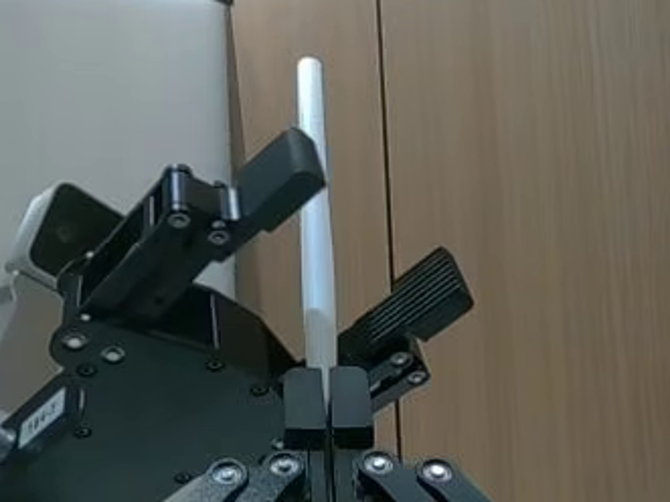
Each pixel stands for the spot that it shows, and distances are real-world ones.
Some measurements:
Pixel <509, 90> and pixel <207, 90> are 52.8 cm apart.
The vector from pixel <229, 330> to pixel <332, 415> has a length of 5.6 cm.
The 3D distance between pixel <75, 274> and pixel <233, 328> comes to 4.3 cm.
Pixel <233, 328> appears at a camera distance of 21.0 cm.
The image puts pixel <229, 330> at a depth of 20.8 cm.
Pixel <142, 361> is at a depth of 19.5 cm.
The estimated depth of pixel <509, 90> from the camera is 48.9 cm.
